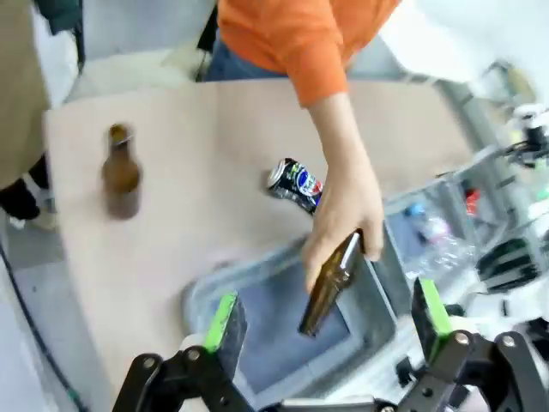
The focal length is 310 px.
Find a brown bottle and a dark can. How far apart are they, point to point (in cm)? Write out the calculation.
Brown bottle: pixel (121, 171), depth ≈ 31.2 cm
Dark can: pixel (290, 180), depth ≈ 52.3 cm
Gap in the image plane ≈ 19.5 cm
Depth gap = 52.3 − 31.2 = 21.1 cm
Straight-line distance = √(gap in the image plane² + depth gap²) = √(19.5² + 21.1²) = 28.7 cm
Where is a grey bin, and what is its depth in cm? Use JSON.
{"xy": [283, 364], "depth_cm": 44.4}
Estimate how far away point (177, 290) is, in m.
0.426
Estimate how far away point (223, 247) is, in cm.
47.8
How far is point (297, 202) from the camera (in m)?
0.563
